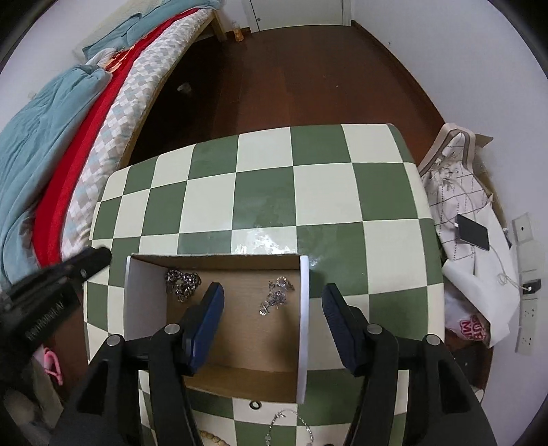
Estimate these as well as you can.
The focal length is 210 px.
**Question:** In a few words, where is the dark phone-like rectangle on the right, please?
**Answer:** On top of the white bag

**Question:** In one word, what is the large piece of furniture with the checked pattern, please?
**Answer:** Table

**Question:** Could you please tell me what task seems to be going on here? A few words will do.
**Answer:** Sorting small metallic items

**Question:** So which is further, the green-and-cream checked table near (264, 192) or the spot near (303, 309)?
**Answer:** green-and-cream checked table

